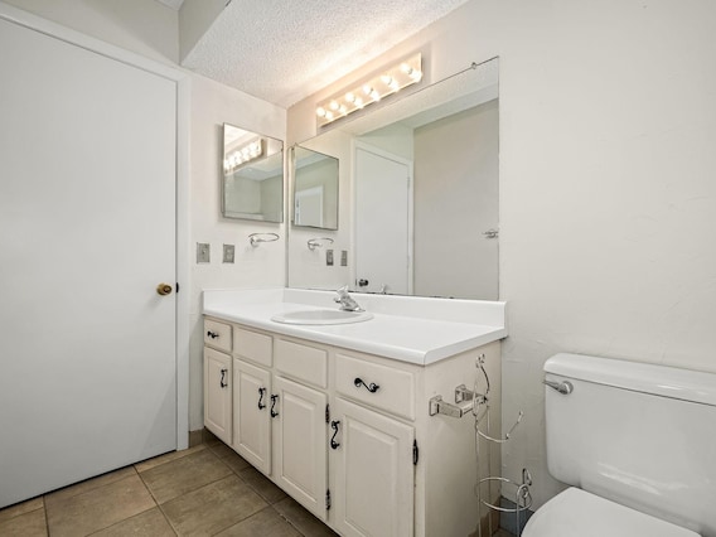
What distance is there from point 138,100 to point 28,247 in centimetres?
89

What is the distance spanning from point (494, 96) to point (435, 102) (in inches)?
11.4

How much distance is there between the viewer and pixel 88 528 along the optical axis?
1393 millimetres

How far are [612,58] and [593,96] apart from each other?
115 millimetres

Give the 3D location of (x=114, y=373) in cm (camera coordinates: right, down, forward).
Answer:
(-122, 53, 178)

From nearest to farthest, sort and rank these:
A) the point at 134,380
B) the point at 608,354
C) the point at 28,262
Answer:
the point at 608,354 → the point at 28,262 → the point at 134,380

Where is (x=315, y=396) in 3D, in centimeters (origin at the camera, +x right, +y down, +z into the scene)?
(-15, 47, 128)

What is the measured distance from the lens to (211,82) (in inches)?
83.0

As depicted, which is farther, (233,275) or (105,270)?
(233,275)

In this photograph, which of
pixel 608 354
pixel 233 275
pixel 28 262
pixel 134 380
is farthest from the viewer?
pixel 233 275

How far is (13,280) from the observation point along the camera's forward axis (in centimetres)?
153

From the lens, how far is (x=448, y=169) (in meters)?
1.57

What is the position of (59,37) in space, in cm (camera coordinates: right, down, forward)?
(-136, -106, 163)

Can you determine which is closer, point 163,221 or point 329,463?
point 329,463

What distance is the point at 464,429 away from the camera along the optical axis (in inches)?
45.0

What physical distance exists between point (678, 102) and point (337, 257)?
158 cm

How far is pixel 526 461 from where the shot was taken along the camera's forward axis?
1292mm

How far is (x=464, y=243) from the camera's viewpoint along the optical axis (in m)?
1.50

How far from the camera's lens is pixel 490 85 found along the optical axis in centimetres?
140

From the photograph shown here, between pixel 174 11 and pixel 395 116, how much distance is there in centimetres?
140

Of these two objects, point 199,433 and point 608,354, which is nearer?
point 608,354

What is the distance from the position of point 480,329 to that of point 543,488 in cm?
60

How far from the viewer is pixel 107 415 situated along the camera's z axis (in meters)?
1.76
